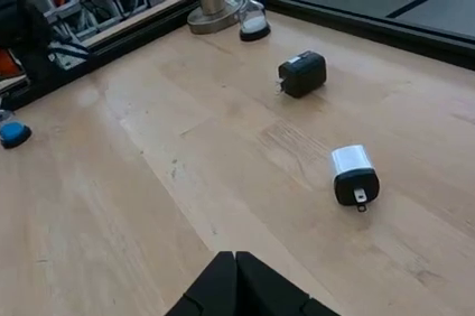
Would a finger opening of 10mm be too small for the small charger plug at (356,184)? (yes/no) Yes
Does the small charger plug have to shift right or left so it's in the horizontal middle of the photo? Left
